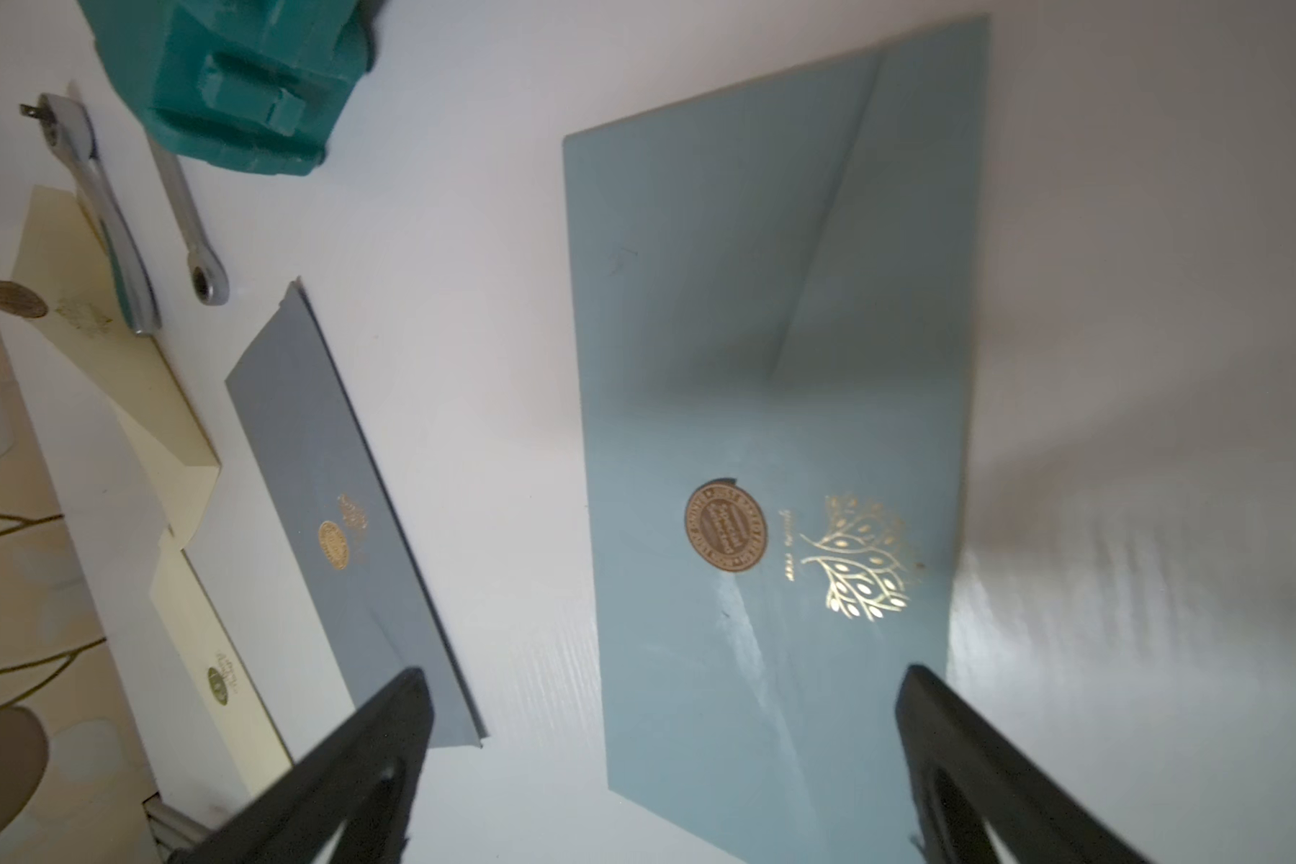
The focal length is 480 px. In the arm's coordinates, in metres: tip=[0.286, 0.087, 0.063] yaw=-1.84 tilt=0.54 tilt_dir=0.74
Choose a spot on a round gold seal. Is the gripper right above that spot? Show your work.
Round gold seal: at (726, 526)
Going straight down, the gripper lands at: (749, 570)
Error right in the image ≈ -0.008 m
Error up in the image ≈ 0.012 m
Image right, in the arm's axes = (cos(yaw), sin(yaw)) = (cos(-1.84), sin(-1.84)) = (-0.266, -0.964)
Image up, in the arm's axes = (-sin(yaw), cos(yaw)) = (0.964, -0.266)
Move = error right × image right + error up × image up = -0.008 × (-0.266, -0.964) + 0.012 × (0.964, -0.266) = (0.014, 0.005) m
Target = tip + move = (0.286, 0.087) + (0.014, 0.005) = (0.300, 0.092) m
Length of the move = √(0.014² + 0.005²) = 0.015 m
Lined up (within 0.02 m)? 0.015 < 0.02, so yes
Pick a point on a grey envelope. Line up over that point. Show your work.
Grey envelope: at (289, 397)
Going straight down, the gripper lands at: (749, 570)
Error right in the image ≈ -0.251 m
Error up in the image ≈ 0.033 m
Image right, in the arm's axes = (cos(yaw), sin(yaw)) = (cos(-1.84), sin(-1.84)) = (-0.266, -0.964)
Image up, in the arm's axes = (-sin(yaw), cos(yaw)) = (0.964, -0.266)
Move = error right × image right + error up × image up = -0.251 × (-0.266, -0.964) + 0.033 × (0.964, -0.266) = (0.099, 0.233) m
Target = tip + move = (0.286, 0.087) + (0.099, 0.233) = (0.385, 0.320) m
Length of the move = √(0.099² + 0.233²) = 0.253 m
Lined up before the move (within 0.02 m)? 0.253 ≥ 0.02, so no
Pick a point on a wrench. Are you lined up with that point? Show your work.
Wrench: at (207, 271)
Going straight down, the gripper lands at: (749, 570)
Error right in the image ≈ -0.301 m
Error up in the image ≈ 0.093 m
Image right, in the arm's axes = (cos(yaw), sin(yaw)) = (cos(-1.84), sin(-1.84)) = (-0.266, -0.964)
Image up, in the arm's axes = (-sin(yaw), cos(yaw)) = (0.964, -0.266)
Move = error right × image right + error up × image up = -0.301 × (-0.266, -0.964) + 0.093 × (0.964, -0.266) = (0.170, 0.265) m
Target = tip + move = (0.286, 0.087) + (0.170, 0.265) = (0.456, 0.352) m
Length of the move = √(0.170² + 0.265²) = 0.315 m
Lined up (within 0.02 m)? 0.315 ≥ 0.02, so no
